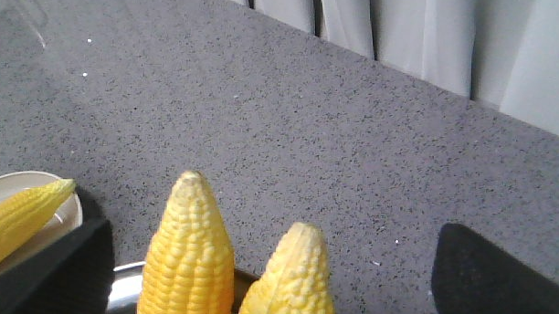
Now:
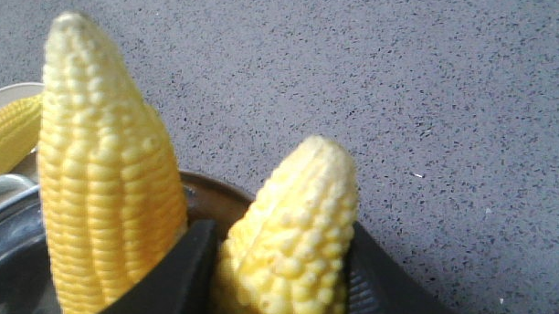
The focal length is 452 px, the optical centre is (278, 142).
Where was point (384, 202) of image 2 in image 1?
[351, 285]
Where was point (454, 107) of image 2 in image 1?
[401, 208]
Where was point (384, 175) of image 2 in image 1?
[349, 263]
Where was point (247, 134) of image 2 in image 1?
[234, 224]
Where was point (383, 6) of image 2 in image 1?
[344, 124]
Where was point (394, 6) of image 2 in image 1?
[352, 124]
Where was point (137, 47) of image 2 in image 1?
[133, 142]
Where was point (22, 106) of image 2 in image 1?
[33, 195]
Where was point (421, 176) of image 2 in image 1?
[378, 264]
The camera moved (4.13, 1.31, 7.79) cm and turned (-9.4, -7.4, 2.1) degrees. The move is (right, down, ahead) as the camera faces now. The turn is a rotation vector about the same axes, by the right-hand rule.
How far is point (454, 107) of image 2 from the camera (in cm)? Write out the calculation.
Match in image 1: (401, 208)
Lens distortion: small
Corrected for the turn = (401, 208) rotated by (9.4, 7.4, -2.1) degrees = (466, 129)
Parallax in y = 129 − 107 = 22 px
Pixels from centre = 129 − 142 = -13 px
Depth = (focal length × move down − pixels from centre × move ahead) / parallax = (452 × 1.31 − (-13) × 7.79) / 22 = (592.12 − (-101.27)) / 22 = 693.39 / 22 = 31.5 cm
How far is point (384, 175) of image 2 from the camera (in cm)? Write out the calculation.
Match in image 1: (349, 263)
Lens distortion: small
Corrected for the turn = (349, 263) rotated by (9.4, 7.4, -2.1) degrees = (411, 185)
Parallax in x = 411 − 384 = 27 px
Pixels from centre = 411 − 278 = 133 px
Depth = (focal length × move right − pixels from centre × move ahead) / parallax = (452 × 4.13 − 133 × 7.79) / 27 = (1866.76 − 1036.07) / 27 = 830.69 / 27 = 30.8 cm
